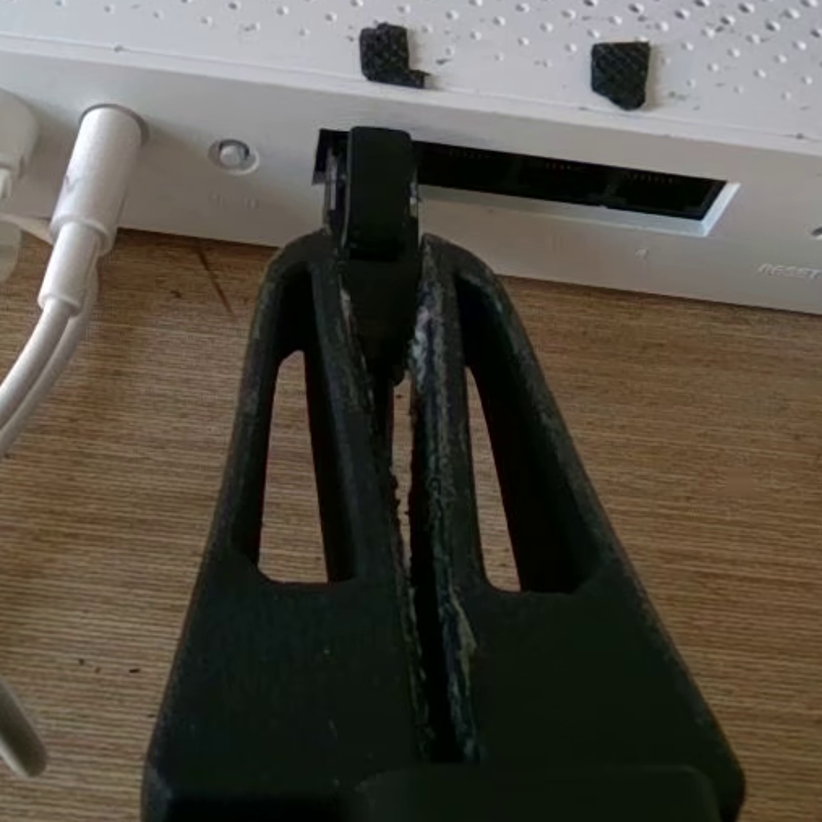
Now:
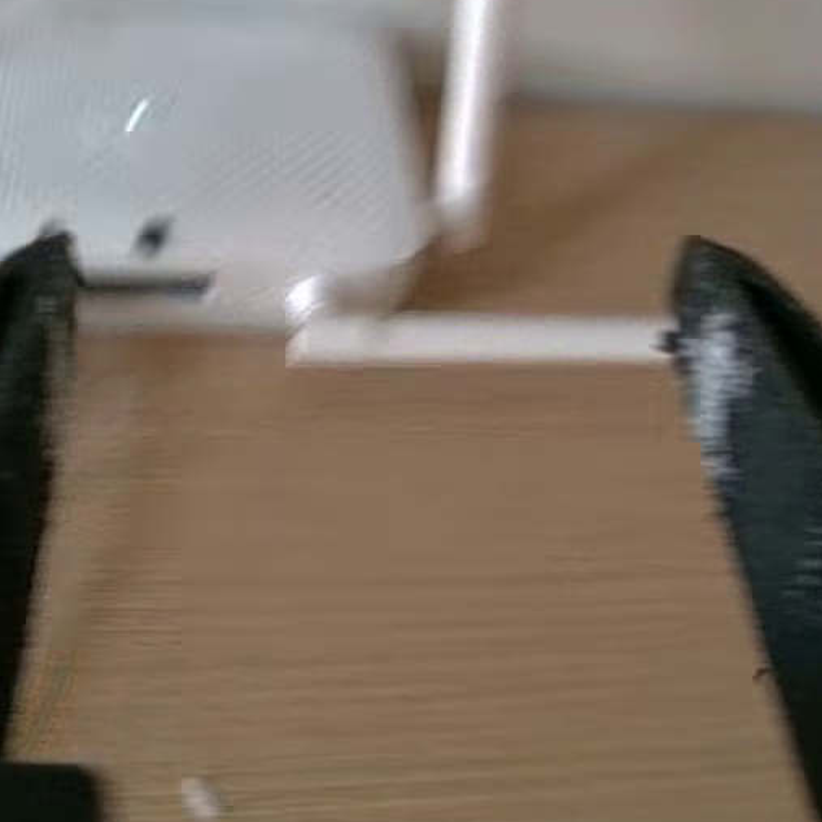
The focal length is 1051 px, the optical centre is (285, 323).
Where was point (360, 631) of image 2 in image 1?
out of view
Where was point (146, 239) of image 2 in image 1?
[602, 86]
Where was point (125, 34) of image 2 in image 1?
out of view
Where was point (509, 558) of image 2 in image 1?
out of view
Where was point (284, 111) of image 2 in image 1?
out of view
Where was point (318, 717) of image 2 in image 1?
out of view
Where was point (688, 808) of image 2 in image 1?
out of view
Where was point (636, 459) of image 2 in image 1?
out of view
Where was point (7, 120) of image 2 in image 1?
out of view
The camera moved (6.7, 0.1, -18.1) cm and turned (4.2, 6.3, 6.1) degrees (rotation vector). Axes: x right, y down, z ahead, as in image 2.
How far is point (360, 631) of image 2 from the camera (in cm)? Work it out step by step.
Same point in image 1: out of view, so can't triangulate
Depth ~ 29.4 cm
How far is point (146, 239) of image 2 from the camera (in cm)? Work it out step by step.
Same point in image 1: (602, 86)
Lens distortion: small
Corrected for the turn = (602, 86) rotated by (-4.2, -6.3, -6.1) degrees = (454, 146)
Parallax in x = 454 - 146 = 308 px
Pixels from centre = 454 - 285 = 169 px
Depth = (focal length * move right - pixels from centre * move ahead) / parallax = (1051 * 6.7 - 169 * (-18.1)) / 308 = (7041.7 - (-3058.9)) / 308 = 10100.6 / 308 = 32.8 cm
